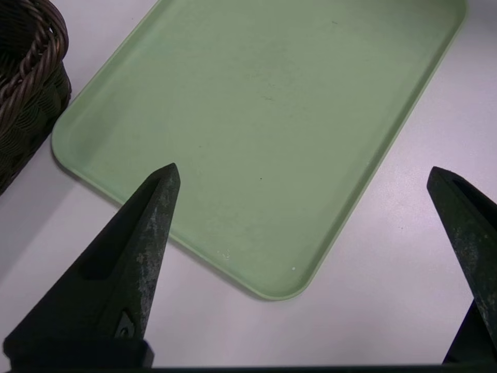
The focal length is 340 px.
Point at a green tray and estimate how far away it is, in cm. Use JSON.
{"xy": [257, 91], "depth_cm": 32.9}
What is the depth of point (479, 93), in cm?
34.8
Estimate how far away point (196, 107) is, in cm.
32.2
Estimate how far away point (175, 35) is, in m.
0.334
